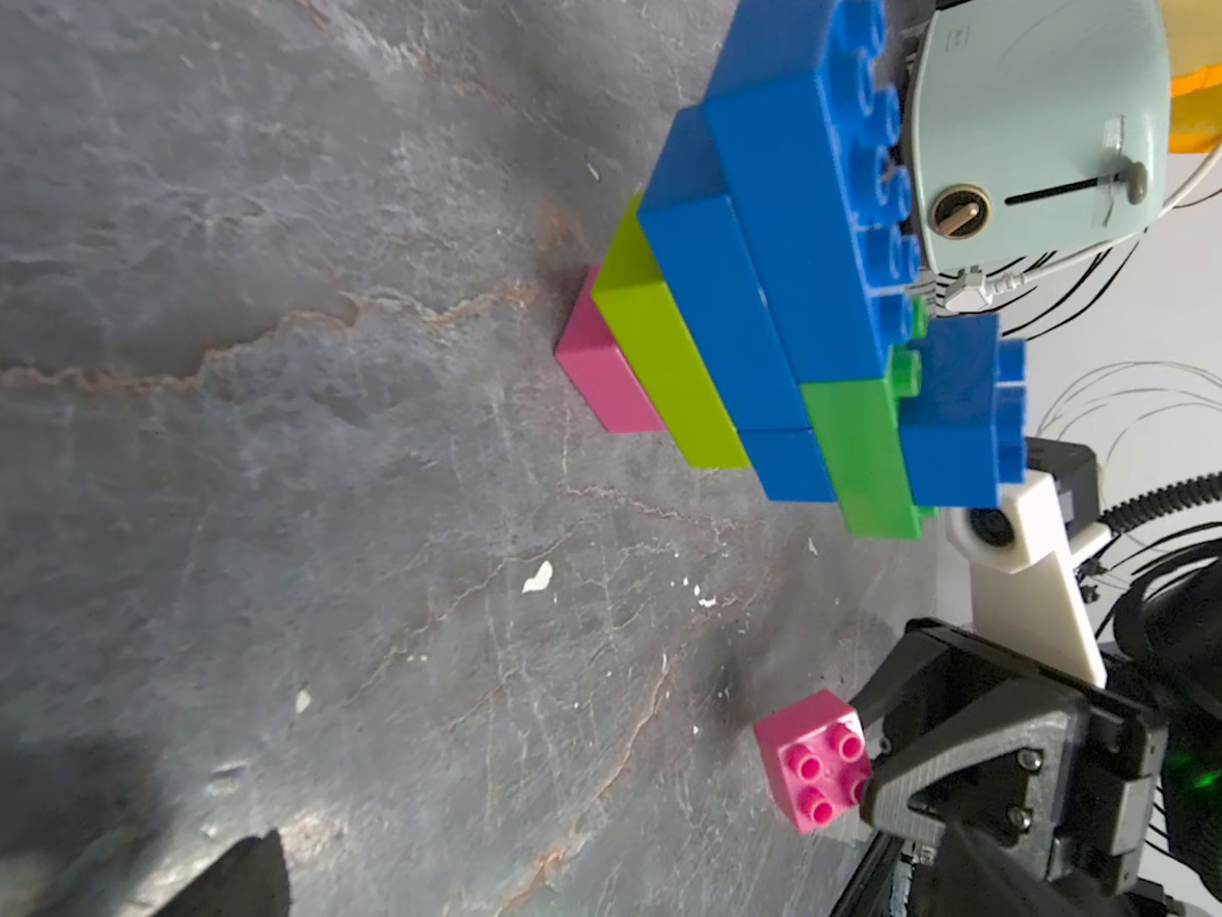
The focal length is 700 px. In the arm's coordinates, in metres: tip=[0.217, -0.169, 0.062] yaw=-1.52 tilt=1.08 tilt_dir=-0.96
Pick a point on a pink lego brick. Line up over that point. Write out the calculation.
Pink lego brick: at (816, 767)
Where the gripper would land: (348, 777)
Error right in the picture: about 0.156 m
Error up in the picture: about -0.041 m
Picture right, in the arm's axes = (cos(yaw), sin(yaw)) = (cos(-1.52), sin(-1.52)) = (0.051, -0.999)
Picture up, in the arm's axes = (-sin(yaw), cos(yaw)) = (0.999, 0.051)
Move = error right * picture right + error up * picture up = 0.156 * (0.051, -0.999) + (-0.041) * (0.999, 0.051) = (-0.033, -0.158) m
New position = tip + move = (0.217, -0.169) + (-0.033, -0.158) = (0.184, -0.327) m
Length of the move = sqrt((-0.033)^2 + (-0.158)^2) = 0.161 m
Lined up before the move (within 0.02 m)? 0.161 >= 0.02, so no
